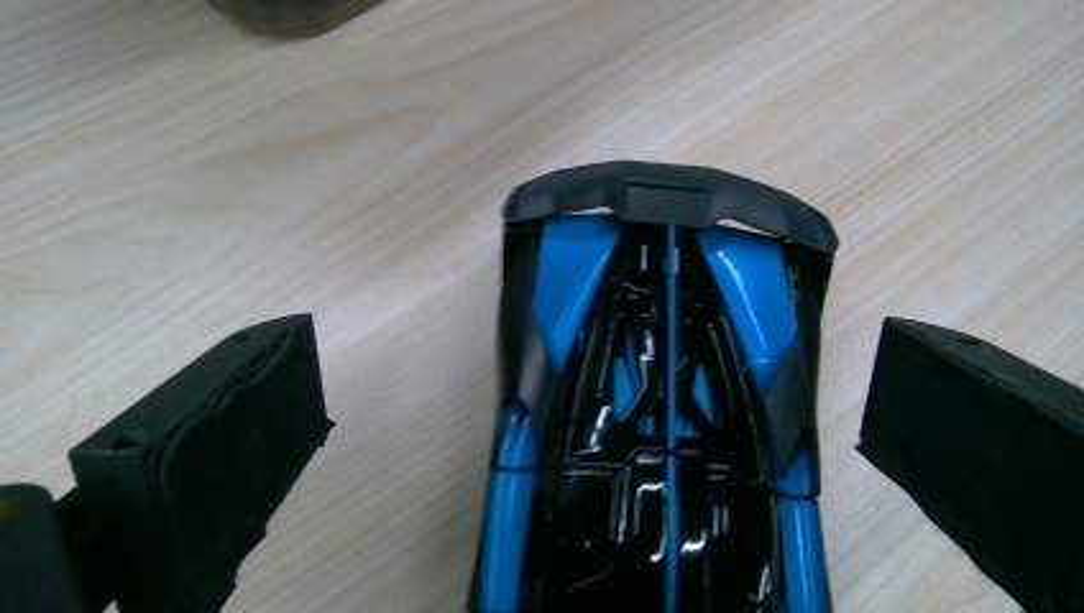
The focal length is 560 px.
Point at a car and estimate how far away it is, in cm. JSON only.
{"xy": [653, 517], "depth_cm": 9.3}
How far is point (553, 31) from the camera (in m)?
0.178
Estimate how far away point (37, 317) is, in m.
0.138
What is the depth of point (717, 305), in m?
0.105
